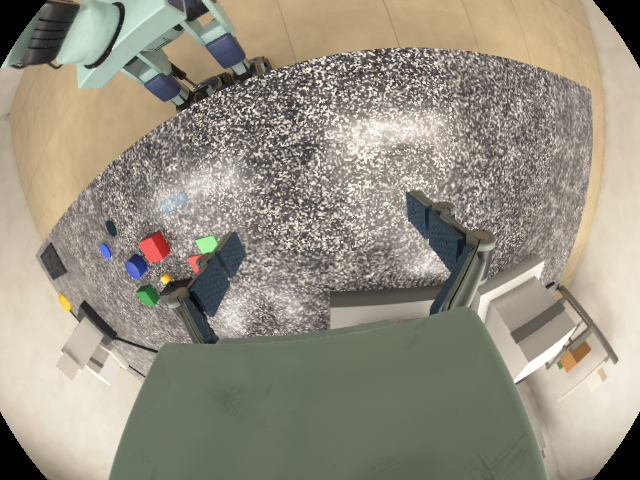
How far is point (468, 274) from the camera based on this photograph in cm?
7.6

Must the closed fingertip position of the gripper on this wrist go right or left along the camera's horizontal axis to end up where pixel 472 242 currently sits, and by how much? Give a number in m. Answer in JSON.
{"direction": "right", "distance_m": 0.070}

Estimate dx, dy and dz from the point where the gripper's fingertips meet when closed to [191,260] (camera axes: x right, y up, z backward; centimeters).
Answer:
(-40.5, -7.7, -43.7)

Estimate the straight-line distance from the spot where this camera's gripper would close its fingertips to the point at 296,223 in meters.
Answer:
0.39

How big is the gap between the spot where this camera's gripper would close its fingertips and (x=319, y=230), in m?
0.39

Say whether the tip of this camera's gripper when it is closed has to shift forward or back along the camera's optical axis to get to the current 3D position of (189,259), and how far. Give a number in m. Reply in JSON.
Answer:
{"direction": "forward", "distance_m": 0.435}

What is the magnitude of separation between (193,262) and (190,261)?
0.037ft

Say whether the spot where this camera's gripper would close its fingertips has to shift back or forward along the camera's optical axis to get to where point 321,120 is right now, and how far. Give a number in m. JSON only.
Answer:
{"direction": "forward", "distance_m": 0.257}

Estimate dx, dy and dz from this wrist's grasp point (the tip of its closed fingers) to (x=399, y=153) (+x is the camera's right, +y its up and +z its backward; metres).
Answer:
(0.184, 0.189, -0.289)

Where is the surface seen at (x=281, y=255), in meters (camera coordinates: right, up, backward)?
(-0.107, -0.043, -0.601)

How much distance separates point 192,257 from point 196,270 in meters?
0.05

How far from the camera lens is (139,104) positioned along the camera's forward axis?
0.94m

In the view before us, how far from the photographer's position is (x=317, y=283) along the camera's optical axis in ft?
2.13

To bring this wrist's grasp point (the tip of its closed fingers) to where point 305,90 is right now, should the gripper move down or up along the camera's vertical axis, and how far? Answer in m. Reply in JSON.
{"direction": "up", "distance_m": 0.308}

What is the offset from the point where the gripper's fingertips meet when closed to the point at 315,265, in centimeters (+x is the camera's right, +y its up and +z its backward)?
(-1.3, -8.4, -44.6)

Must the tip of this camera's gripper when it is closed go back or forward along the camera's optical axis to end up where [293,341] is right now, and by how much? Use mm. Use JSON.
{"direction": "back", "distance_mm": 121}

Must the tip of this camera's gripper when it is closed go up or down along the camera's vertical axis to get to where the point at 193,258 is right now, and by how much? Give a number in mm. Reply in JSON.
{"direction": "down", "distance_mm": 70}

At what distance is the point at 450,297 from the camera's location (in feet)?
0.21

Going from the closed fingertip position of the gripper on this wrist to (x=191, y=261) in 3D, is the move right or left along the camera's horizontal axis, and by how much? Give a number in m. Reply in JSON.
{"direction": "left", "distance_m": 0.407}
